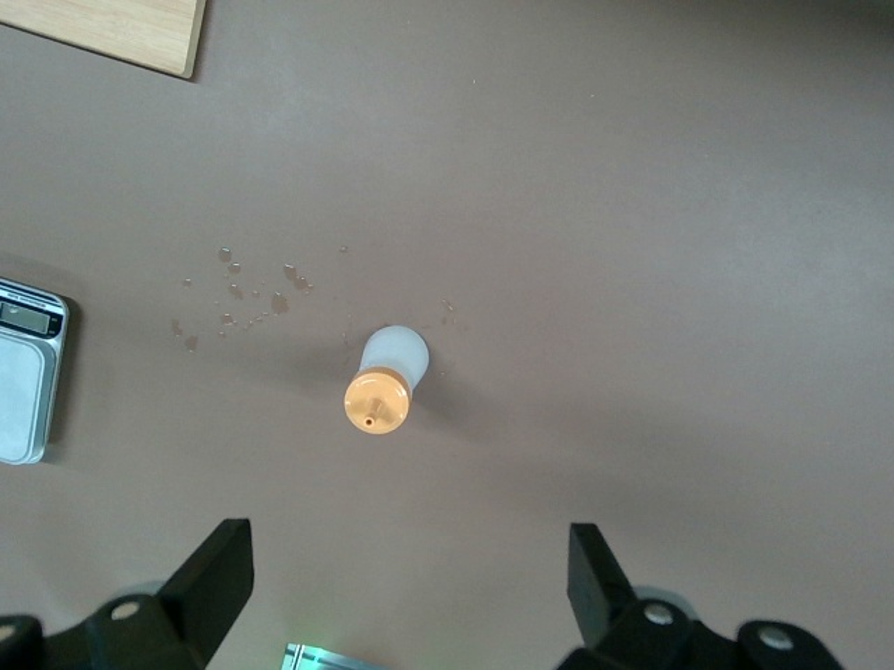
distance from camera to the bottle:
0.512 metres
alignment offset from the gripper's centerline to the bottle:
left by 0.037 metres, up by 0.005 metres
